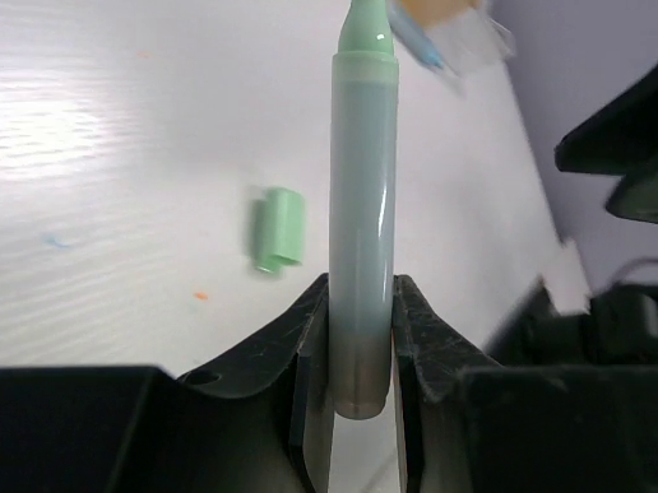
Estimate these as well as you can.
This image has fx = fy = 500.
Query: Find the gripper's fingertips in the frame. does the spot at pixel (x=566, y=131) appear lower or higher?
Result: higher
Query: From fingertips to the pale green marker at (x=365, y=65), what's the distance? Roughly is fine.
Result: 7 centimetres
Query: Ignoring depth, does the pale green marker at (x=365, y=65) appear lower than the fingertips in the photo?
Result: no
